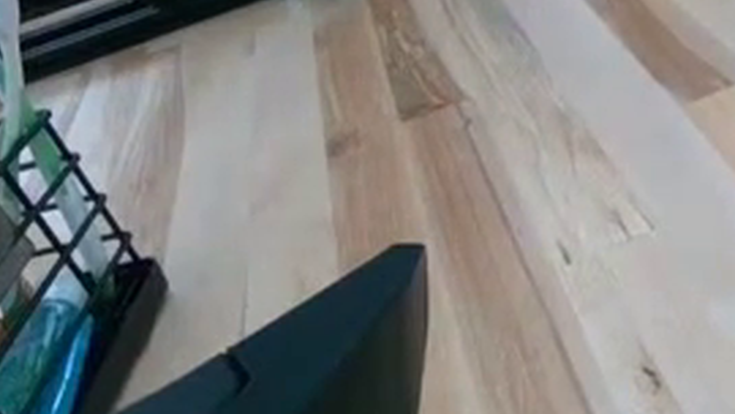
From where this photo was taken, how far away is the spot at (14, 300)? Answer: 38.0 centimeters.
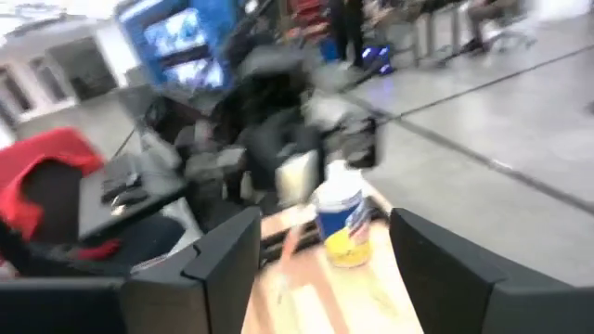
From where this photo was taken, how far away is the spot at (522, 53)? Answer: 432.6 centimeters.
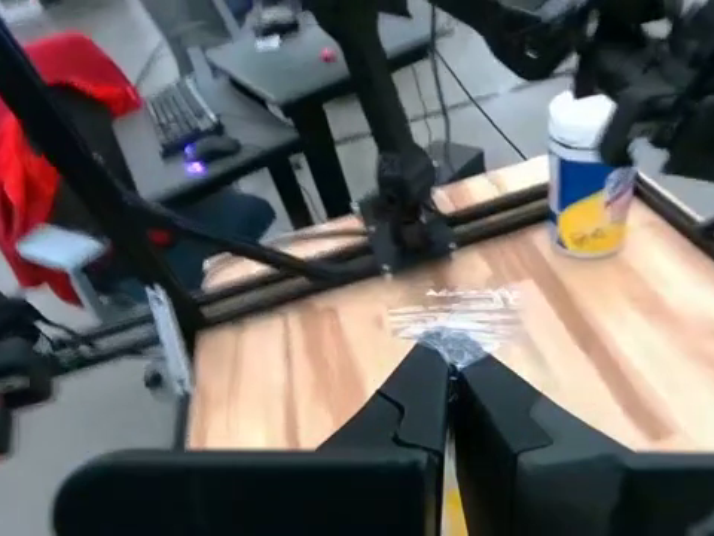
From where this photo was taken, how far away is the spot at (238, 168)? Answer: 105.3 centimeters.
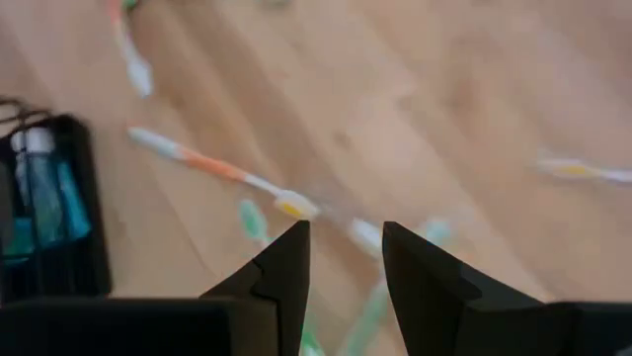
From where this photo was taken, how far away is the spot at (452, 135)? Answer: 24.6 centimeters.
